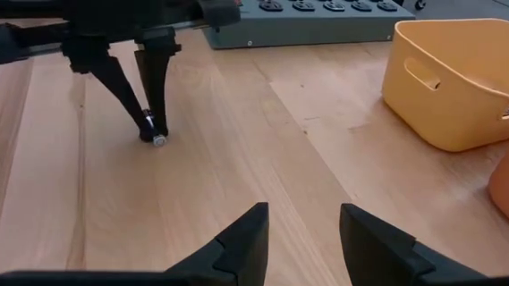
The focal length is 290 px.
What sideways direction in this view does the smooth yellow bin at (490, 74) need to be moved for it to be in line with the gripper?
Answer:
Left
If the gripper travels 7 inches the way it's pointing, do its fingertips pass the point level with the smooth yellow bin at (490, 74)? (yes/no)
Answer:
No
